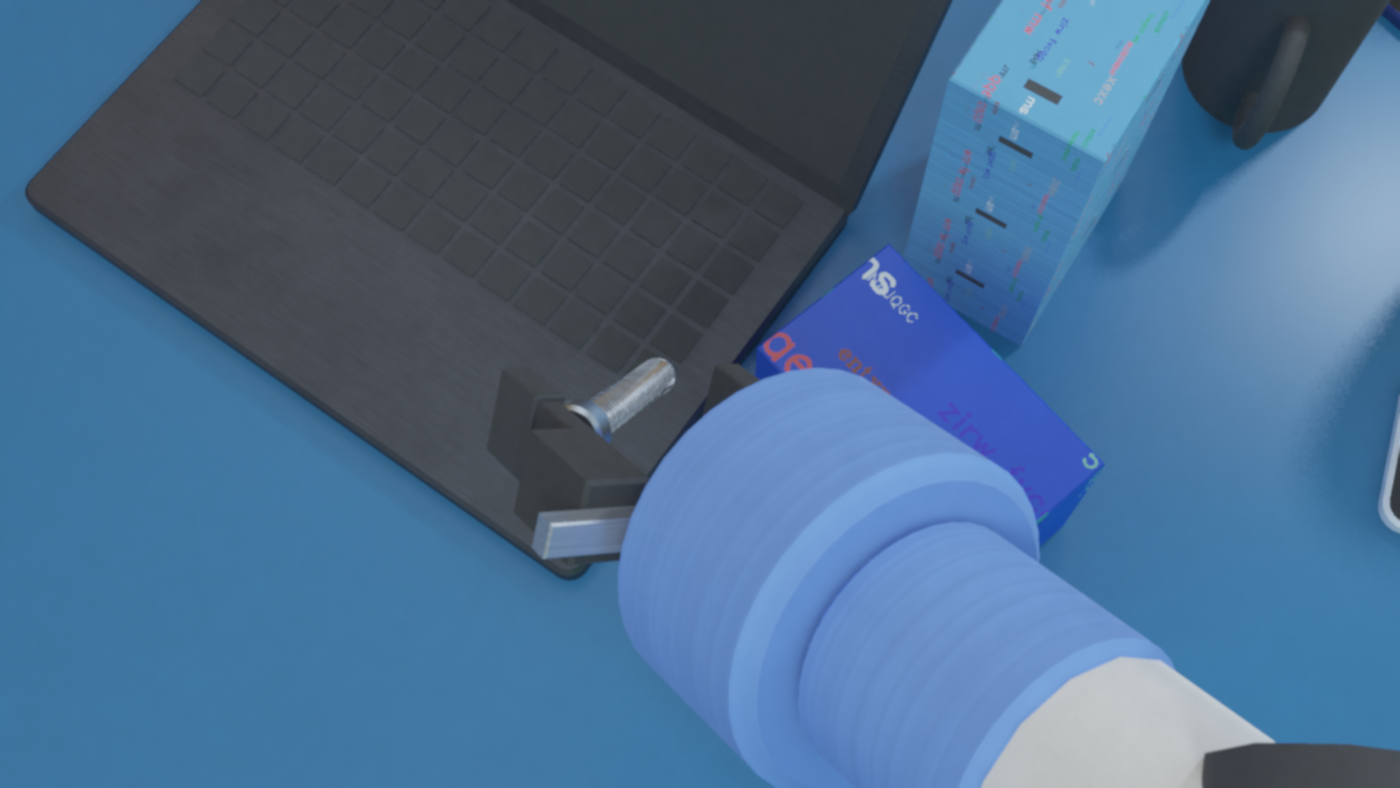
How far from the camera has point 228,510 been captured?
0.700 m

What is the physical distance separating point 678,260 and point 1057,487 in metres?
0.198

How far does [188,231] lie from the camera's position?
732 mm

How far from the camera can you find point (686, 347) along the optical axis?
2.335 ft

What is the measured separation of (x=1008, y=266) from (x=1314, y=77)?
167 mm

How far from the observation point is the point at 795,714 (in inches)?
13.35

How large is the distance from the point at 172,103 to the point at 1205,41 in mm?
453

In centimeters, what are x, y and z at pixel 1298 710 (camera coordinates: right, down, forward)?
(23.5, 12.4, 67.0)

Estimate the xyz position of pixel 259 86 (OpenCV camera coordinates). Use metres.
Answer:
(-0.195, -0.136, 0.757)

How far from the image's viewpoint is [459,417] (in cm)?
70.2

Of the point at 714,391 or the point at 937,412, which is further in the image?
the point at 937,412

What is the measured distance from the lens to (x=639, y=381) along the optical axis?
0.441m

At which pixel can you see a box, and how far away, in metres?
(1038, 147), 0.589 metres

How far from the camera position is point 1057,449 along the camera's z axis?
2.047 ft

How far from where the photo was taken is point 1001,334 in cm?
72.6

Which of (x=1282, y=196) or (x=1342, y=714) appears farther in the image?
(x=1282, y=196)

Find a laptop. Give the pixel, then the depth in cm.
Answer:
[489,198], 73.8 cm

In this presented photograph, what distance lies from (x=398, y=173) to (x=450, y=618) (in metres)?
0.197

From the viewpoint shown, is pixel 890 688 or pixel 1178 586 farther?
pixel 1178 586
